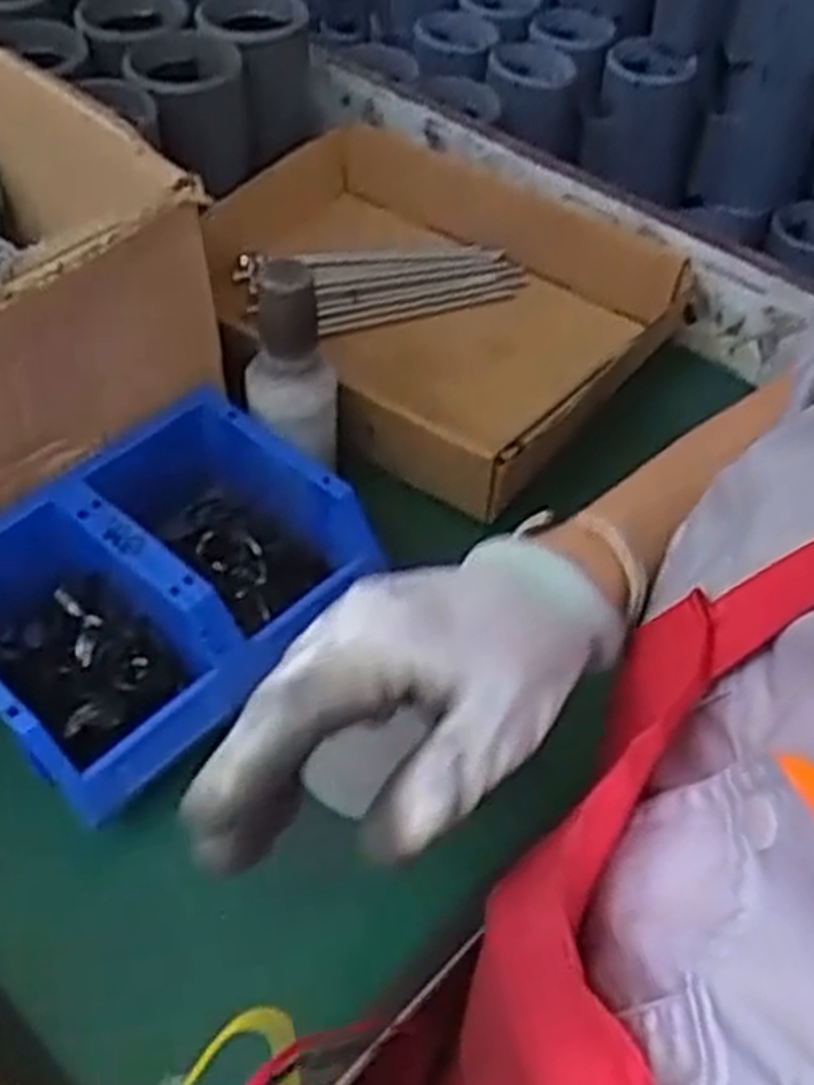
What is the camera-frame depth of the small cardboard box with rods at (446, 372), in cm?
74.4
